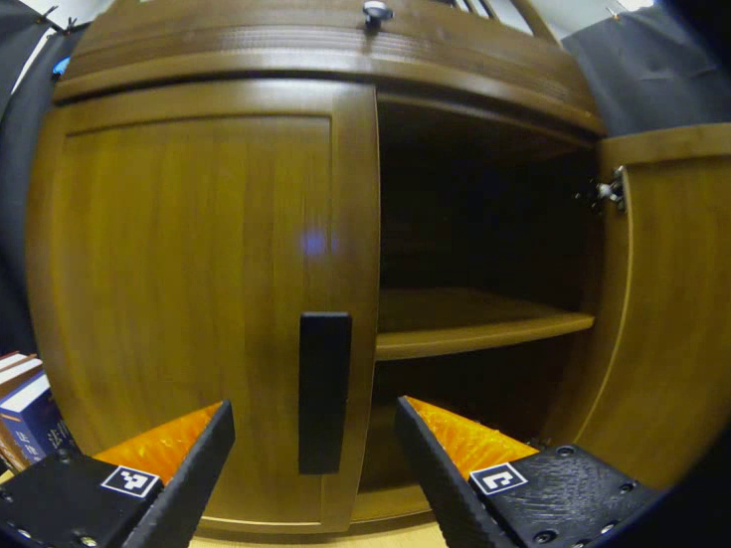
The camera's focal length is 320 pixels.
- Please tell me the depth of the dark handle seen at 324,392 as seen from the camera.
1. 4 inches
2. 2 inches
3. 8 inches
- 3. 8 inches
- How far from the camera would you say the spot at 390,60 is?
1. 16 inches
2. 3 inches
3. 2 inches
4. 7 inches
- 4. 7 inches
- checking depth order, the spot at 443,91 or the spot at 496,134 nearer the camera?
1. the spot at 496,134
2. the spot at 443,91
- 2. the spot at 443,91
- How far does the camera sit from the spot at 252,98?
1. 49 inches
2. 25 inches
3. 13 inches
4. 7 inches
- 4. 7 inches
